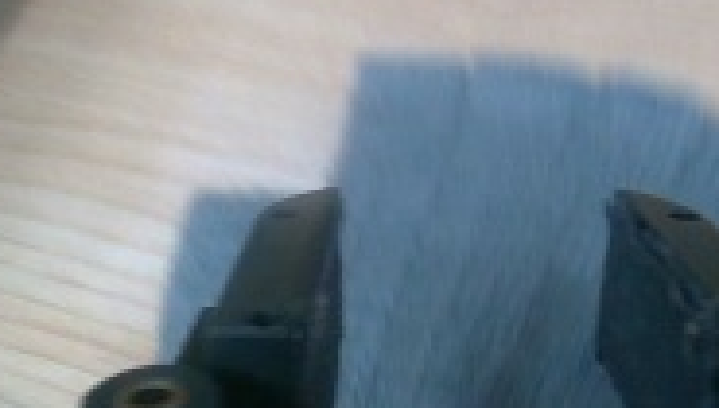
Need depth of the point at (631, 60) from the camera. A rough figure will do. Tell me briefly.
=> About 173 mm.
Determine whether the grey fabric @ (483, 359) is positioned farther from the camera than the point at (627, 223). Write 1 for yes and 0 for no.
=> 1
Who is nearer to the camera, the point at (211, 332) or the point at (246, 200)? Answer in a sentence.
=> The point at (211, 332) is closer.
Give the depth of the point at (701, 56) relative to the camera. A rough figure will do. Tell me briefly.
=> 169 mm.
Find out if the point at (538, 9) is farther than 80 mm from the camera
Write 1 for yes and 0 for no.
=> 1
How far is the point at (705, 262) from where the picture was taken? A rough figure will do. Answer in a sentence.
=> It's 81 mm away.
